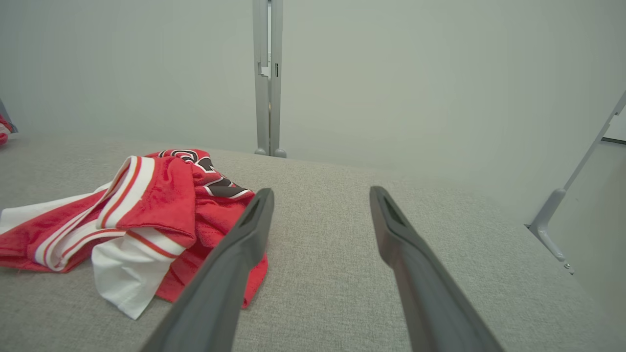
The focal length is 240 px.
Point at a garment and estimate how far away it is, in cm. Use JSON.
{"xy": [148, 225], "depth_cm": 17.1}
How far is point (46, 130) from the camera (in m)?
0.840
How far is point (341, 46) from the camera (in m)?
0.641
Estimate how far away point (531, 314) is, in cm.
22.5
